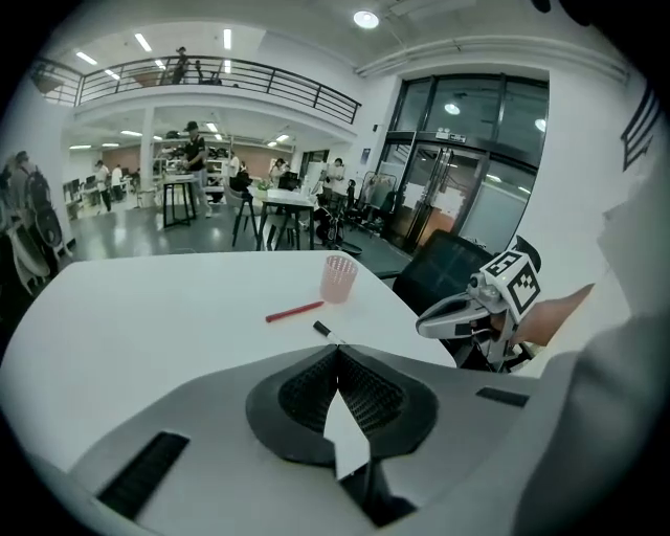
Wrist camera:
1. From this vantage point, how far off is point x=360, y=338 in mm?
332 mm from the camera.
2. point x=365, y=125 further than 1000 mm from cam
Yes
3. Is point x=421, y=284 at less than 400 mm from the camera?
No
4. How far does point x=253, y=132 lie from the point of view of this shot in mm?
About 4054 mm.
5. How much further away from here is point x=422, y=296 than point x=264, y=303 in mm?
445 mm more distance.
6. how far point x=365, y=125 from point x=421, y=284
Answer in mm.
They're about 4991 mm apart.
